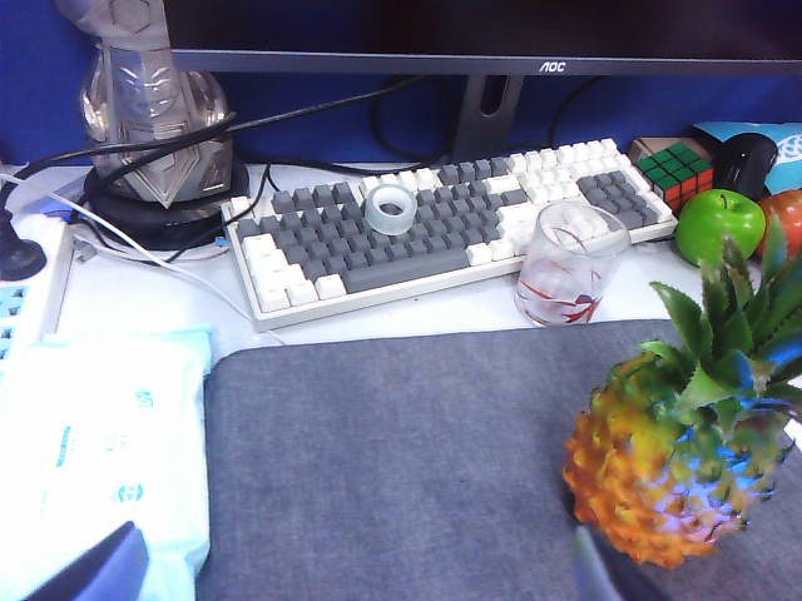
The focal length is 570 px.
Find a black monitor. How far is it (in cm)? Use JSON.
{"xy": [489, 40], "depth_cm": 46.1}
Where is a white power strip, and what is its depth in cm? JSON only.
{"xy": [29, 301], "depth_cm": 41.9}
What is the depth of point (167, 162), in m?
0.49
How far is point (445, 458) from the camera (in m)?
0.38
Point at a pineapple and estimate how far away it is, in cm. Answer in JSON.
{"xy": [674, 447], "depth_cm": 28.1}
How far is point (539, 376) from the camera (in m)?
0.44
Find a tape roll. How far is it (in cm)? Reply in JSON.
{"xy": [391, 205], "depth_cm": 52.5}
